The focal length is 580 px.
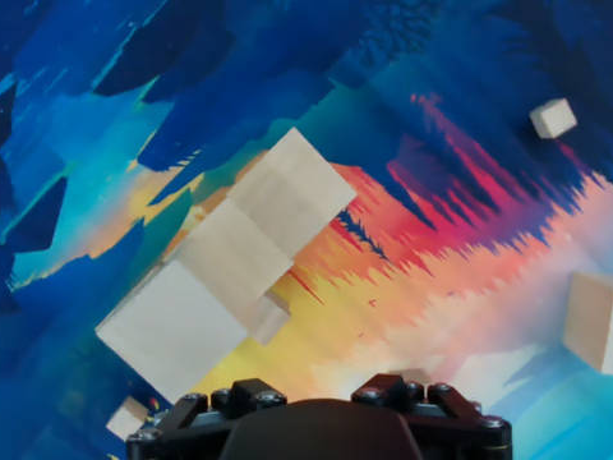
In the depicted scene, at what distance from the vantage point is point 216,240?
1.199ft

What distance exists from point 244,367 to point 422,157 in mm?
207

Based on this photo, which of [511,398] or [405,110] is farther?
[511,398]

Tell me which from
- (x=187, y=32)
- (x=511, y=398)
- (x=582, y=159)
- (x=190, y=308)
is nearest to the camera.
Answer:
(x=190, y=308)

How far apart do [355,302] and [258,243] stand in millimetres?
108

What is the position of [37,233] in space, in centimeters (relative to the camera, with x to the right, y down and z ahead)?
(-19.1, 0.2, 41.8)

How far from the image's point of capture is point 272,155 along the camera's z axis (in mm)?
358

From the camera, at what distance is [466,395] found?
45.4 centimetres

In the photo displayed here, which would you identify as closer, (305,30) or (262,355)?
(305,30)

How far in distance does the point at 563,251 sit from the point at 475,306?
0.08 metres

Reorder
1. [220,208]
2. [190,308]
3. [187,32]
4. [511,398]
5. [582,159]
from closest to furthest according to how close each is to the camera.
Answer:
[190,308], [220,208], [187,32], [582,159], [511,398]

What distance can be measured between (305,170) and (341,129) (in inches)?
2.73

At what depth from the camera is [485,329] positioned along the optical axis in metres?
0.45

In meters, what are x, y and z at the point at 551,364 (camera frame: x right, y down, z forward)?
(0.194, 0.107, 0.453)

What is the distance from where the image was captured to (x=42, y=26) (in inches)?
15.55

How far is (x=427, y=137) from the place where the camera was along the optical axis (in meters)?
0.42

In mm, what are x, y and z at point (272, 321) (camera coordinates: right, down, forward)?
(-24, 65, 407)

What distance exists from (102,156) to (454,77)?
0.26 meters

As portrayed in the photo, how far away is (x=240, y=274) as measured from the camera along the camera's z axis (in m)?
0.37

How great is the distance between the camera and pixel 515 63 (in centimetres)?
41.1

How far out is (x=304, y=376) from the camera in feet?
1.46

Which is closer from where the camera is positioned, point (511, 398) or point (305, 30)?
point (305, 30)

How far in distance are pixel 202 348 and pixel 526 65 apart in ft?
0.98
